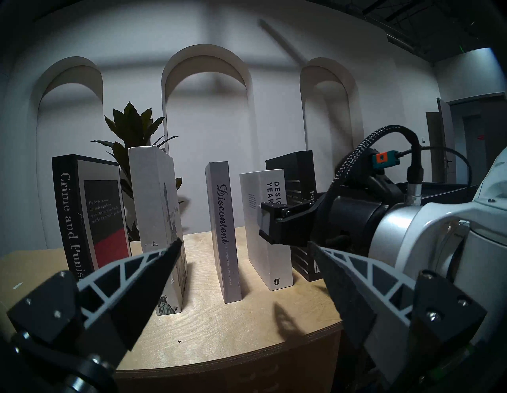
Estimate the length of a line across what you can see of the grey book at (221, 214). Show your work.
True size ≈ 23.8 cm
Opposite edges: (216, 162), (230, 302)
Size in the image = √((230 - 216)² + (302 - 162)²) = 141 px
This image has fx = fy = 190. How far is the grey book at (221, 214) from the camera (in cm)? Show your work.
Distance = focal length · true size / size in the image = 190 · 23.8 / 141 = 32.1 cm
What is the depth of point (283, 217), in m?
0.19
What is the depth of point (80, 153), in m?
1.49
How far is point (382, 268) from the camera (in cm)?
7.2
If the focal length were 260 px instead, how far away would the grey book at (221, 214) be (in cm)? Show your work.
Distance = focal length · true size / size in the image = 260 · 23.8 / 141 = 43.9 cm
